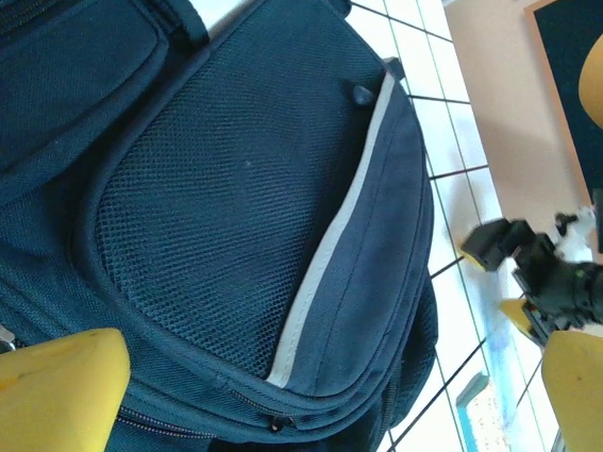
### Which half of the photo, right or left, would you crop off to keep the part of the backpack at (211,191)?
Right

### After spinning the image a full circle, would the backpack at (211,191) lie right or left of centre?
Left

